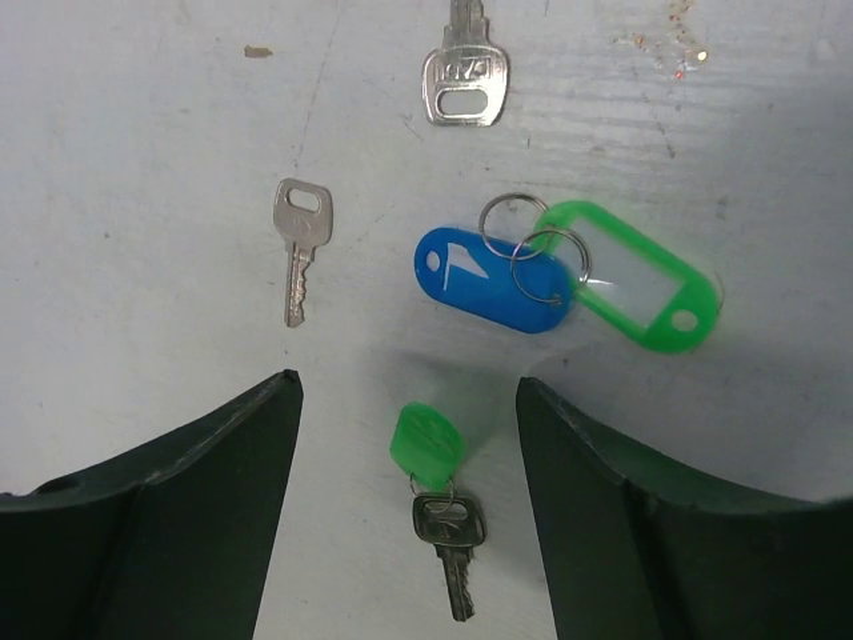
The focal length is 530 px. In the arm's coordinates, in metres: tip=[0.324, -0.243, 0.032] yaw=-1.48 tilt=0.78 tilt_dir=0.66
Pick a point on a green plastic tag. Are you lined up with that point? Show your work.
Green plastic tag: pixel (673, 319)
Going straight down, the gripper lands at: (437, 367)
Error right in the picture ≈ 0.065 m
Error up in the picture ≈ 0.024 m
Picture right, in the arm's axes = (cos(yaw), sin(yaw)) = (cos(-1.48), sin(-1.48)) = (0.091, -0.996)
Picture up, in the arm's axes = (-sin(yaw), cos(yaw)) = (0.996, 0.091)
Move = error right × picture right + error up × picture up = 0.065 × (0.091, -0.996) + 0.024 × (0.996, 0.091) = (0.030, -0.063) m
Goal = tip + move = (0.324, -0.243) + (0.030, -0.063) = (0.354, -0.306) m
Length of the move = √(0.030² + (-0.063)²) = 0.070 m
Lined up (within 0.02 m)? 0.070 ≥ 0.02, so no
